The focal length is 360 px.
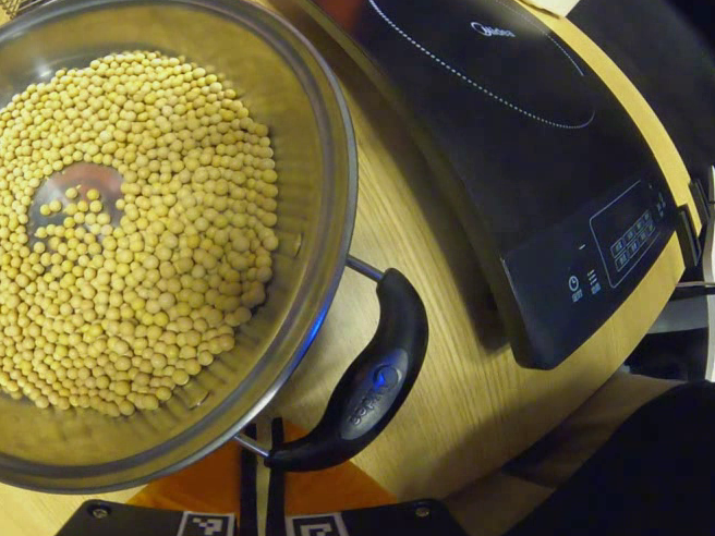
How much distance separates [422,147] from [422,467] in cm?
18.4

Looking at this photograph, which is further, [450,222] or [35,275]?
[450,222]

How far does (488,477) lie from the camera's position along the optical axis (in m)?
0.173

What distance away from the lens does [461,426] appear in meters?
0.170

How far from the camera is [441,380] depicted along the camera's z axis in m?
0.169

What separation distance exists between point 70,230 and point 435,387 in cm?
20.0

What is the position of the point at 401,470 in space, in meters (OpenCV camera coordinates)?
(0.033, 0.122, 0.160)

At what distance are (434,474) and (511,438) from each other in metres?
0.055

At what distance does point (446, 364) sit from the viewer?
0.560ft

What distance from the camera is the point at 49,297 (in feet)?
0.366

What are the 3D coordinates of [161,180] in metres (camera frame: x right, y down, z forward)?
(-0.086, -0.046, 0.135)

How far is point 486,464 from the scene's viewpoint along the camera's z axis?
6.79 inches

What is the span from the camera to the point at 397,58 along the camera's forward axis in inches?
5.97

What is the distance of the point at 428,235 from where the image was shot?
179 mm

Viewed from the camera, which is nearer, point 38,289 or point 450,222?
point 38,289

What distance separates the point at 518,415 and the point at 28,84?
0.371 metres

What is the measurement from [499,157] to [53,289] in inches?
8.70

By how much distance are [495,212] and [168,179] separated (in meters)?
0.147

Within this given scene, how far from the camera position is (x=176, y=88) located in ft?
0.451

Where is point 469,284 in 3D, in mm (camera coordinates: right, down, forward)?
(61, 10, 181)

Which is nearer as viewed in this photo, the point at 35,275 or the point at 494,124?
the point at 35,275
